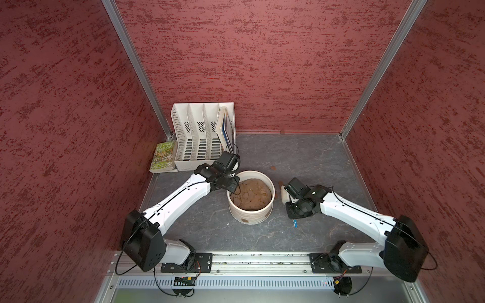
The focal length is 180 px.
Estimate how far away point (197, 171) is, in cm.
56.6
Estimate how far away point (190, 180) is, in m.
0.534
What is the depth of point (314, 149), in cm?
115.7
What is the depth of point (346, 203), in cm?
52.6
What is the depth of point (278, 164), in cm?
108.1
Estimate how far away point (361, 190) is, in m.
0.991
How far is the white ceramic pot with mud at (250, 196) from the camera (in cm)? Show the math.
Edges: (250, 169), (250, 224)
Actual span ≈ 23.9 cm
Span in the image = 224 - 169 = 55 px
Depth = focal length × actual span / span in the image = 180 × 23.9 / 55 = 78.2 cm
